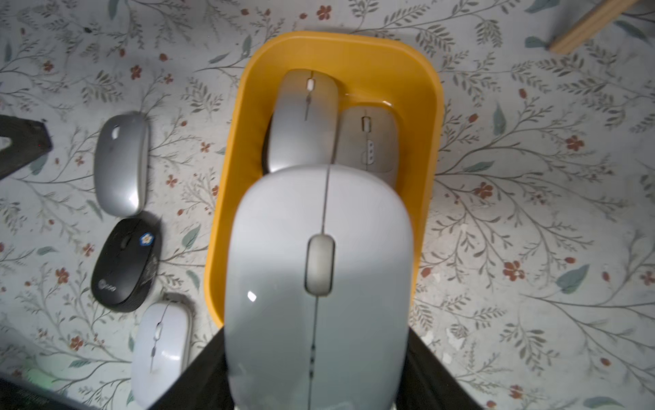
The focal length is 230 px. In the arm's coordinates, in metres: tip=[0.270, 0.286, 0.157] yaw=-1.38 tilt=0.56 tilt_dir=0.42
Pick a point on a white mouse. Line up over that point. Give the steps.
White mouse: at (319, 284)
Spot straight below the gripper: (319, 332)
Offset right in the image ≈ 0.004 m
Offset up in the image ≈ 0.026 m
Image right, in the arm's axes = (cos(yaw), sin(yaw)) = (cos(-1.38), sin(-1.38)) = (0.190, -0.982)
Image up, in the arm's axes = (-sin(yaw), cos(yaw)) = (0.982, 0.190)
Move = offset right × image right + offset up × image up = 0.004 × (0.190, -0.982) + 0.026 × (0.982, 0.190) = (0.026, 0.001) m
New position = tip + move = (0.270, 0.286) + (0.026, 0.001) = (0.296, 0.287) m
Distance to move = √(0.026² + 0.001²) = 0.026 m
Lined up to begin with (within 0.02 m)? 0.026 ≥ 0.02, so no
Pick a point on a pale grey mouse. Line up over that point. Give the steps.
Pale grey mouse: at (368, 142)
Spot straight below the gripper: (319, 332)
Offset right in the image ≈ 0.029 m
Offset up in the image ≈ 0.109 m
Image right, in the arm's axes = (cos(yaw), sin(yaw)) = (cos(-1.38), sin(-1.38)) = (0.190, -0.982)
Image up, in the arm's axes = (-sin(yaw), cos(yaw)) = (0.982, 0.190)
Move = offset right × image right + offset up × image up = 0.029 × (0.190, -0.982) + 0.109 × (0.982, 0.190) = (0.113, -0.008) m
New position = tip + move = (0.270, 0.286) + (0.113, -0.008) = (0.383, 0.278) m
Distance to move = √(0.113² + (-0.008)²) = 0.113 m
Lined up to begin with (within 0.02 m)? 0.113 ≥ 0.02, so no
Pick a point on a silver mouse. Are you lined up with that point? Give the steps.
Silver mouse: at (301, 120)
Spot straight below the gripper: (319, 332)
Offset right in the image ≈ -0.029 m
Offset up in the image ≈ 0.124 m
Image right, in the arm's axes = (cos(yaw), sin(yaw)) = (cos(-1.38), sin(-1.38)) = (0.190, -0.982)
Image up, in the arm's axes = (-sin(yaw), cos(yaw)) = (0.982, 0.190)
Move = offset right × image right + offset up × image up = -0.029 × (0.190, -0.982) + 0.124 × (0.982, 0.190) = (0.116, 0.052) m
New position = tip + move = (0.270, 0.286) + (0.116, 0.052) = (0.386, 0.338) m
Distance to move = √(0.116² + 0.052²) = 0.127 m
Lined up (within 0.02 m)? 0.127 ≥ 0.02, so no
